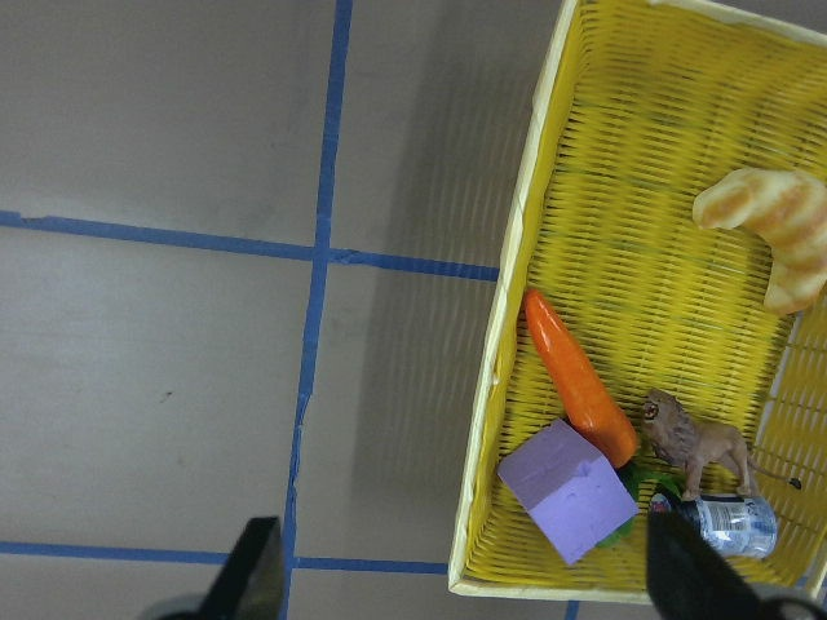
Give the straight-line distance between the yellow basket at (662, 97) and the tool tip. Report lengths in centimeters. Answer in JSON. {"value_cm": 35.0}
